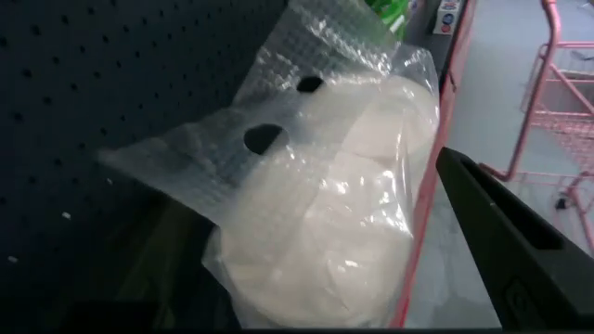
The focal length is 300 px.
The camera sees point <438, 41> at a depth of 593 mm.
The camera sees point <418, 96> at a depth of 151 mm.
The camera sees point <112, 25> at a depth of 242 mm.
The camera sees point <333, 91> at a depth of 148 mm.
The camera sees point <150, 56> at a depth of 280 mm.
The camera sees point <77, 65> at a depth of 226 mm.
